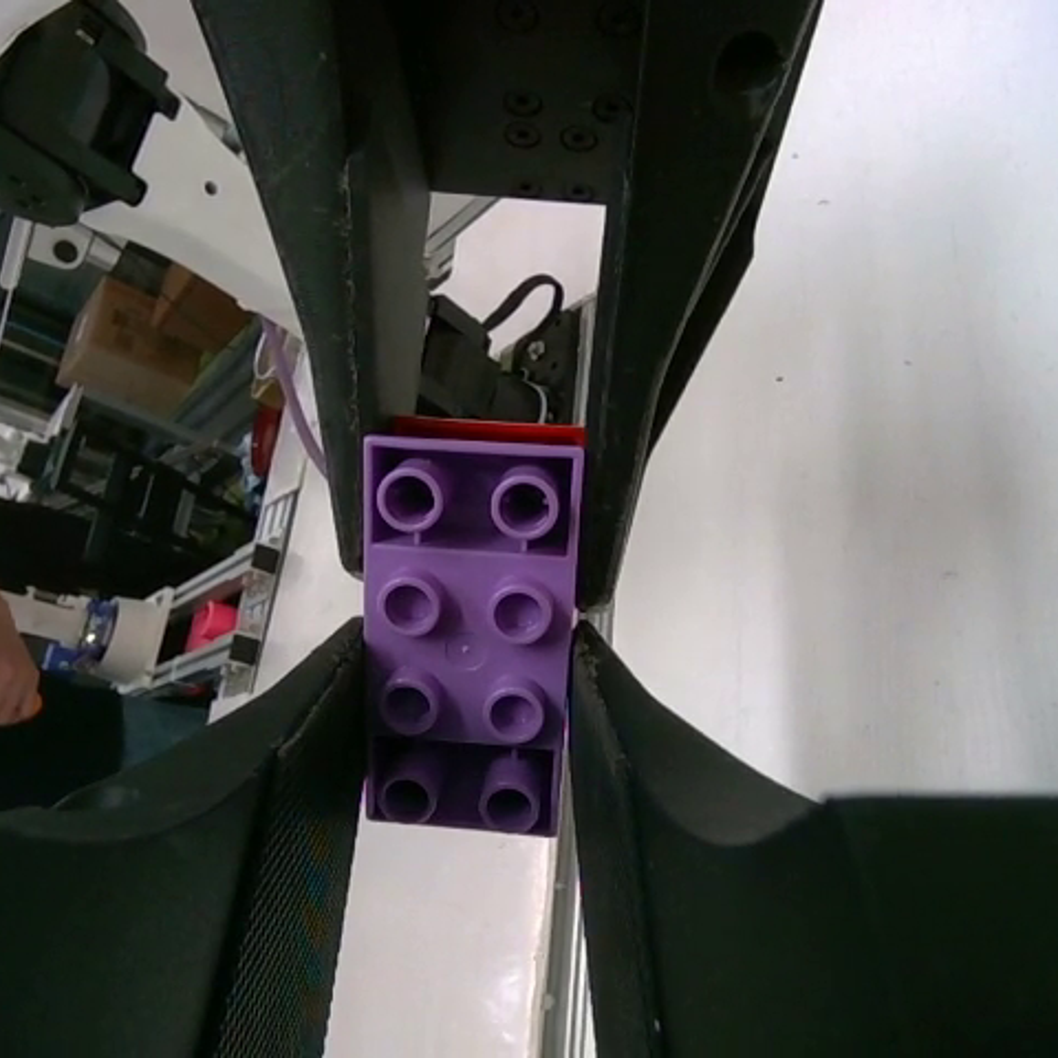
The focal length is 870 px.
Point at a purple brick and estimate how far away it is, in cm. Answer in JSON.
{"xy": [472, 519], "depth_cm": 13.3}
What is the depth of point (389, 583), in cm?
12.9
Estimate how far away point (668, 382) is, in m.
0.15
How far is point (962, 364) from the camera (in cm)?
40.0
